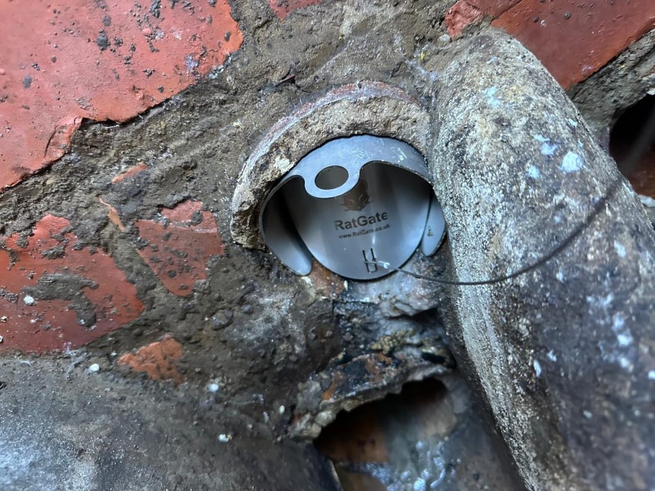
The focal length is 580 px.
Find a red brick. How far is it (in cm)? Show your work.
Position in the image: (180, 245)
Endpoints: (169, 291), (192, 201)
Size in the image = sqrt((192 - 169)^2 + (291 - 201)^2) = 93 px
Actual size: about 4.9 cm
Depth = focal length * actual size / size in the image = 580 * 4.9 / 93 = 30.6 cm
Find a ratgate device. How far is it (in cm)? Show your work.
Position in the image: (354, 208)
Endpoints: (260, 225), (434, 194)
Size in the image = sqrt((434 - 260)^2 + (225 - 194)^2) = 177 px
Actual size: about 10.1 cm
Depth = focal length * actual size / size in the image = 580 * 10.1 / 177 = 33.1 cm
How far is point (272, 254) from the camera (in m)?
0.328
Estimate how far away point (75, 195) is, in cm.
28.2
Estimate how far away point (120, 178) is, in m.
0.283
